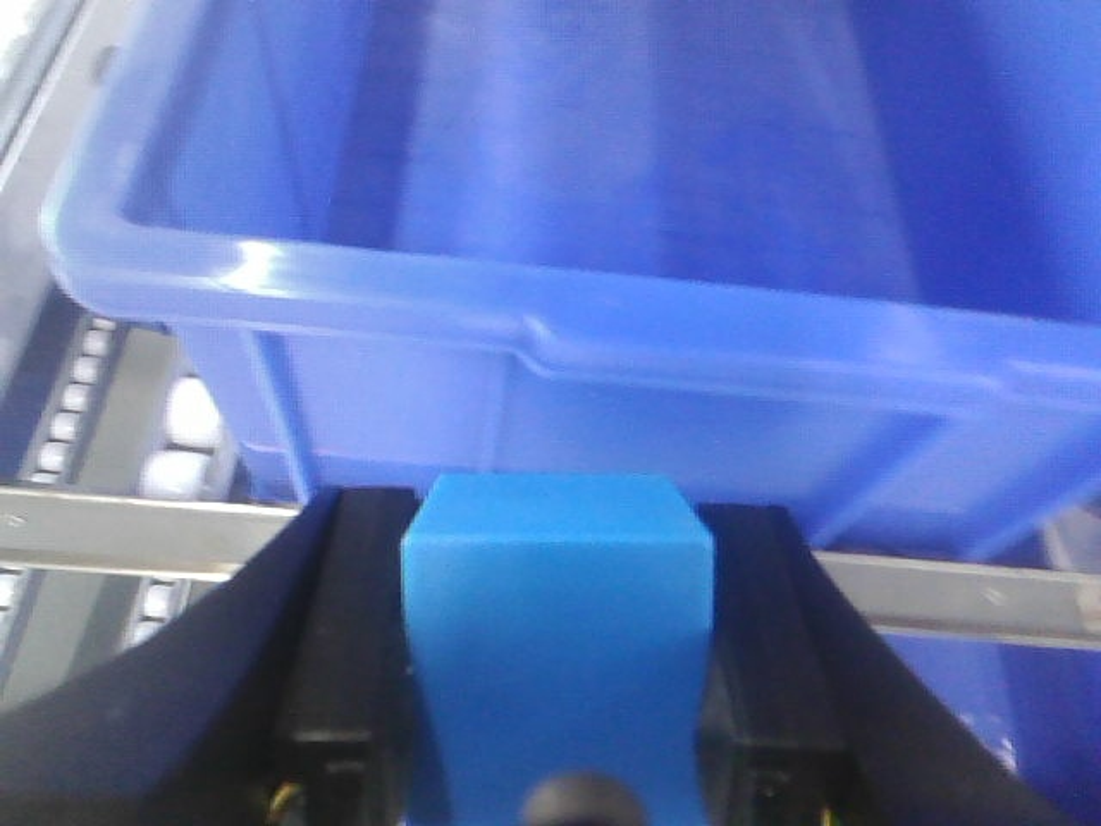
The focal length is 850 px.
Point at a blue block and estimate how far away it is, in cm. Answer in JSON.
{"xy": [559, 589], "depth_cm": 9.3}
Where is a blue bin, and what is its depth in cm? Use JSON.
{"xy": [750, 250], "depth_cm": 43.8}
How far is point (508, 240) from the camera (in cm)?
42.1
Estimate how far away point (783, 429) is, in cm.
24.5
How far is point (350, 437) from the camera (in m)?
0.282
